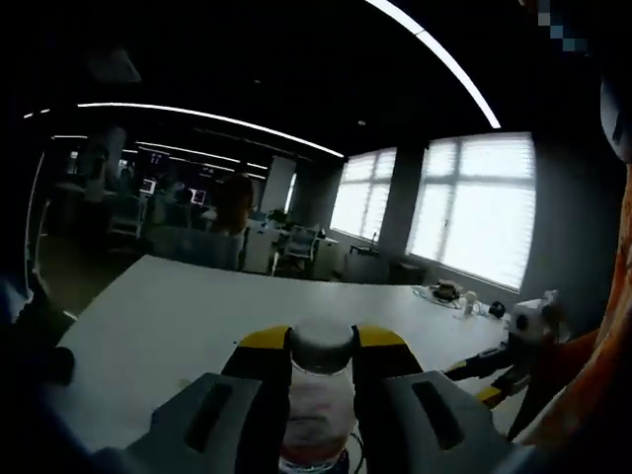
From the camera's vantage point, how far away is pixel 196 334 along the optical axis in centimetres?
43.6

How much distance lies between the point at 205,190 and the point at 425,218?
11.047ft

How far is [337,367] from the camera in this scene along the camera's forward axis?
0.091m

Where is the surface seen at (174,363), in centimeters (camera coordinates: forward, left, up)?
(30.1, 32.0, -28.1)

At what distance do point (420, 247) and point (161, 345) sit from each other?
2.943 meters

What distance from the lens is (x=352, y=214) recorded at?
4.243 metres

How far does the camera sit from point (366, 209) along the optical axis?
387.7 centimetres

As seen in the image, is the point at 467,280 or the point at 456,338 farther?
the point at 467,280

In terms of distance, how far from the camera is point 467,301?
1302 mm

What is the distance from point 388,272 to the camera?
1716 mm

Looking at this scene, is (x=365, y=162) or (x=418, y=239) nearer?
(x=418, y=239)

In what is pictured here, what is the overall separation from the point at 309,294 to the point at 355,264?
732mm

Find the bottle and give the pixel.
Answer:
[316,419]

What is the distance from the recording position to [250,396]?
4.8 cm

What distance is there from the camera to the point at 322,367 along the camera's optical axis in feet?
0.297

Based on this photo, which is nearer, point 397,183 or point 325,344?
point 325,344

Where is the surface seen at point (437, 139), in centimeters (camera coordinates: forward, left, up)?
(257.4, -176.3, 143.8)

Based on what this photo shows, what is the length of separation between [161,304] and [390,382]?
0.705m
